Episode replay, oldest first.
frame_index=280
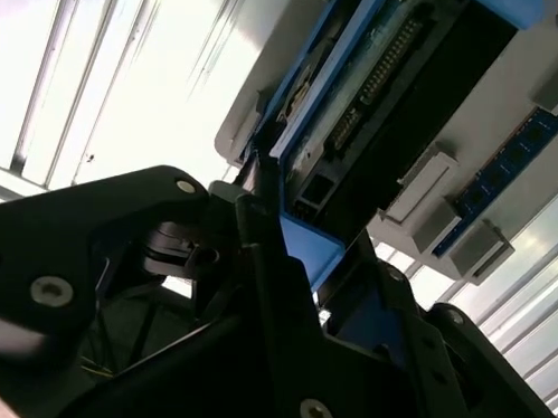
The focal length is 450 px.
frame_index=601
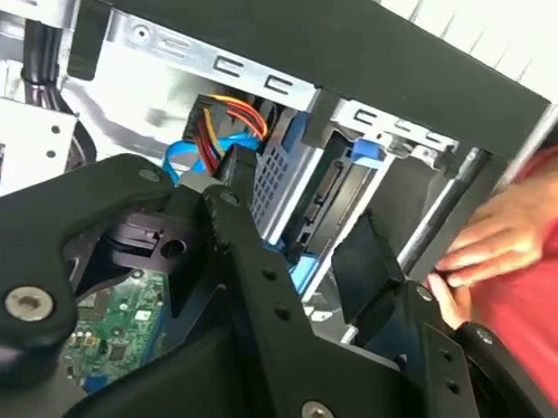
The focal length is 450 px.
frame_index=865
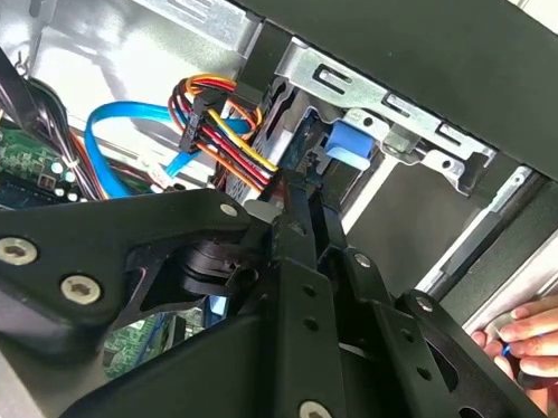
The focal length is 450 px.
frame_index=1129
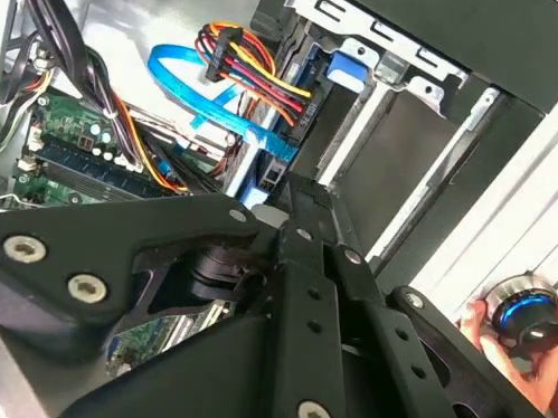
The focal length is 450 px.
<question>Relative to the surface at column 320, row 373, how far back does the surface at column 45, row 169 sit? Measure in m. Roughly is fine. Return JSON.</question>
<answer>{"value_m": 0.29}</answer>
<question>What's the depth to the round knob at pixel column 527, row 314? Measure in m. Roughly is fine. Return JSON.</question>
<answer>{"value_m": 0.44}</answer>
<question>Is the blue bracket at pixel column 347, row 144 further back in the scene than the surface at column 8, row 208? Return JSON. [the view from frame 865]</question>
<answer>{"value": false}</answer>
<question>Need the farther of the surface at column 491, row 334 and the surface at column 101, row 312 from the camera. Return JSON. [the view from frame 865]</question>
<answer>{"value": "surface at column 491, row 334"}</answer>
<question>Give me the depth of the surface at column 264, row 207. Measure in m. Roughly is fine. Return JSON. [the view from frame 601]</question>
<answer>{"value_m": 0.27}</answer>
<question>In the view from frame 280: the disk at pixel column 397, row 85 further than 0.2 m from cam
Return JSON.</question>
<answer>{"value": false}</answer>
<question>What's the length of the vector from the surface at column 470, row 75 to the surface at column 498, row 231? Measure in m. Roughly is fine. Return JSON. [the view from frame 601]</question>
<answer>{"value_m": 0.35}</answer>
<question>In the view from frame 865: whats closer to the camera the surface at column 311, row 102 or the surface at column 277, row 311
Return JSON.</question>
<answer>{"value": "surface at column 277, row 311"}</answer>
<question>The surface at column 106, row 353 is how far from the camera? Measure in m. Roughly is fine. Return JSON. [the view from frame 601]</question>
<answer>{"value_m": 0.44}</answer>
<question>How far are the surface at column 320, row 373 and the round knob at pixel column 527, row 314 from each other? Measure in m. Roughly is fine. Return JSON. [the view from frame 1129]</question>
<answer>{"value_m": 0.45}</answer>
